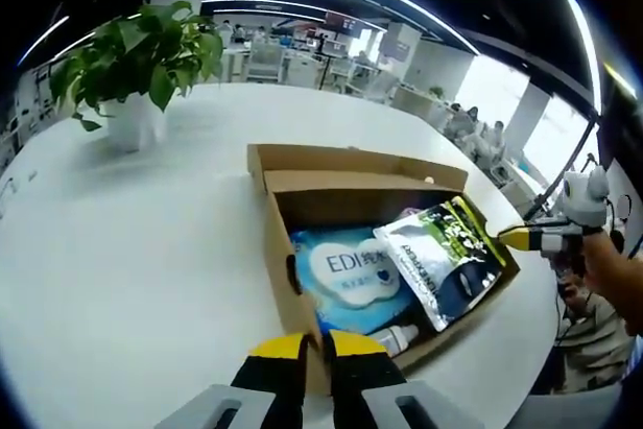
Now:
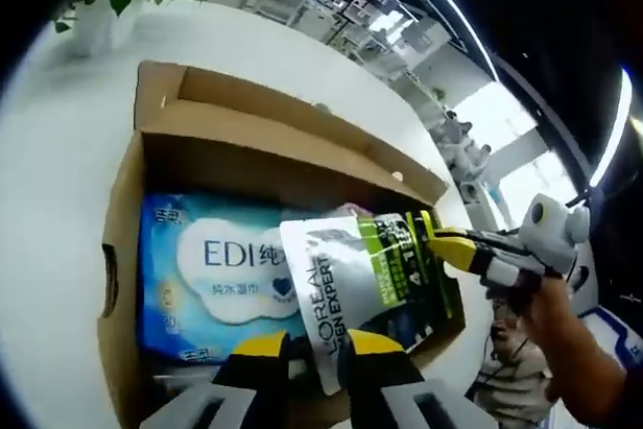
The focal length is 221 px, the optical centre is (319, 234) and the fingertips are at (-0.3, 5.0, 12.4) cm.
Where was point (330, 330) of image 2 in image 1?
[425, 288]
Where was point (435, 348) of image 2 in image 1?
[499, 287]
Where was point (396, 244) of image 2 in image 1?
[446, 224]
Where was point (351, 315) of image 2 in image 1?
[435, 275]
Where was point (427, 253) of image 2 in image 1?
[470, 225]
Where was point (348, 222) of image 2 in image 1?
[411, 219]
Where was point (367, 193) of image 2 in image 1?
[416, 197]
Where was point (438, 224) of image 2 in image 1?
[472, 204]
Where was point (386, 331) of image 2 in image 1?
[461, 281]
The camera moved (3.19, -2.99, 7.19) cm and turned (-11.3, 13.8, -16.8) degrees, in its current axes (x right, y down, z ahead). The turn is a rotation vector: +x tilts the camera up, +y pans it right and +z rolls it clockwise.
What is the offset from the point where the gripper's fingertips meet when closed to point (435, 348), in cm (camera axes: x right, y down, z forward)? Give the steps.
Match in image 1: (499, 287)
Lens distortion: too large to triangulate
Depth ≈ 16.3 cm
Right of the camera ≈ 10.8 cm
Down from the camera ≈ 10.4 cm
From the fingertips = (right, down, depth) - fingertips = (10.8, 10.4, 16.3) - (-0.3, 5.0, 12.4) = (11.1, 5.4, 3.9) cm
Between the fingers? no
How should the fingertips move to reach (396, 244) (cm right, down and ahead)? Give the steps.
Match in image 1: (446, 224)
Lens distortion: too large to triangulate
Depth ≈ 18.1 cm
Right of the camera ≈ 6.6 cm
Down from the camera ≈ 0.8 cm
From the fingertips = (right, down, depth) - fingertips = (6.6, 0.8, 18.1) - (-0.3, 5.0, 12.4) = (6.9, -4.2, 5.7) cm
Between the fingers? no
